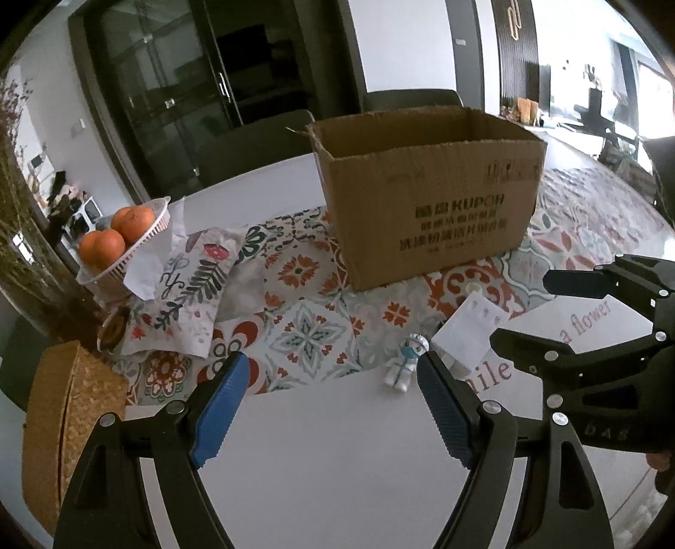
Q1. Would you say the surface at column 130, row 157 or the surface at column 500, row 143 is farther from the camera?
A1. surface at column 130, row 157

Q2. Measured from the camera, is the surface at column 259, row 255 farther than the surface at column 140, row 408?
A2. yes

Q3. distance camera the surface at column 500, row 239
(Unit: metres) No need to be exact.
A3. 0.26

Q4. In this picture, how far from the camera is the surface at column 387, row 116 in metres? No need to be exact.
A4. 0.28

